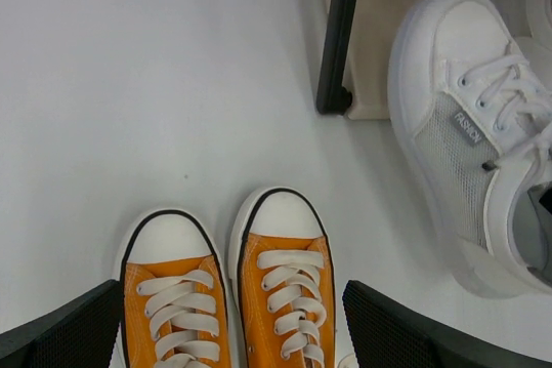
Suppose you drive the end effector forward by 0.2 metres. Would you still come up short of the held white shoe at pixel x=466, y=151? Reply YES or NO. NO
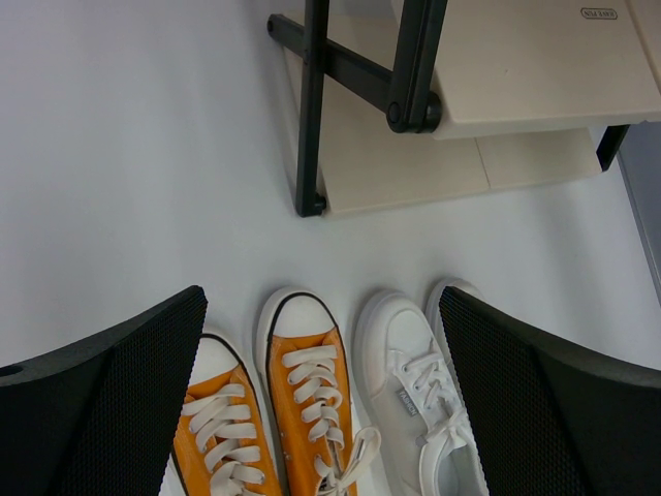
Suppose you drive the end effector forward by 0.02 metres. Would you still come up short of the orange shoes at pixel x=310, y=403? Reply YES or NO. YES
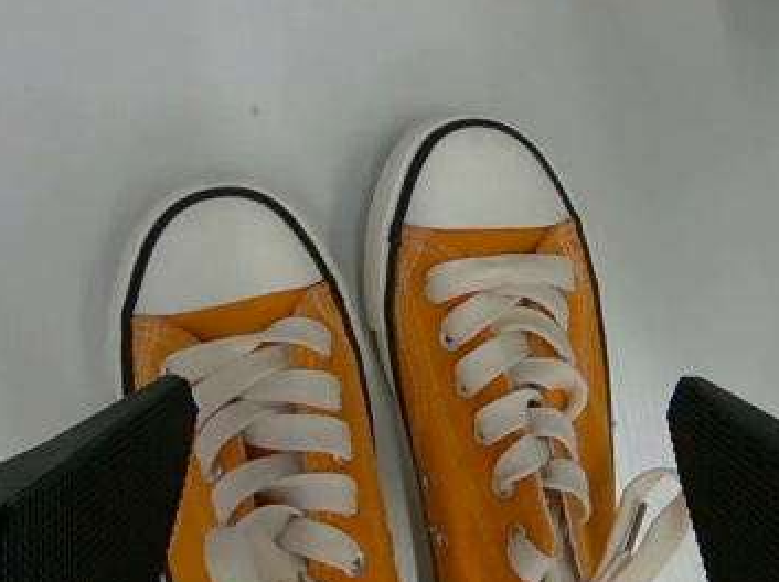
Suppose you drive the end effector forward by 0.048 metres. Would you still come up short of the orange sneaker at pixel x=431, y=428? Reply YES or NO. YES
